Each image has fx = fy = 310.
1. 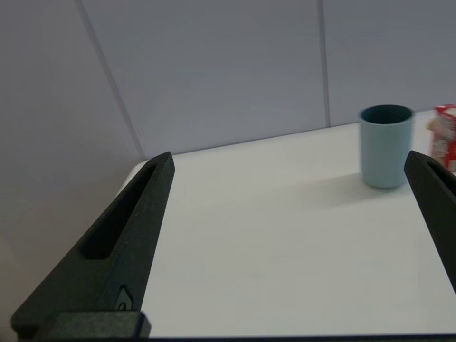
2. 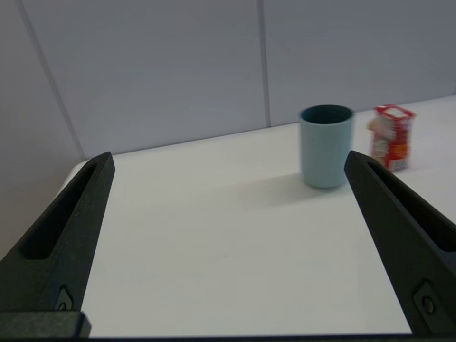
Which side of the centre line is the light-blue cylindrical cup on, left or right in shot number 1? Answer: Right.
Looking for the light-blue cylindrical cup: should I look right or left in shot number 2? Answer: Right.
